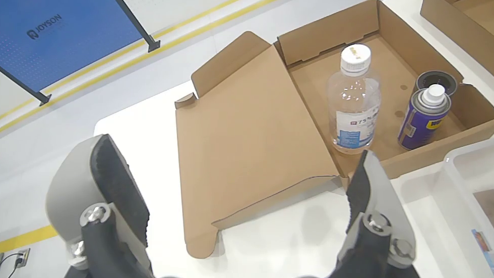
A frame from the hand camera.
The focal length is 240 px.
### How far should the jaws open to grab the spray can at (430, 106)?
2 inches

### is the bottle at (354, 88) thinner than 1 inch across
No

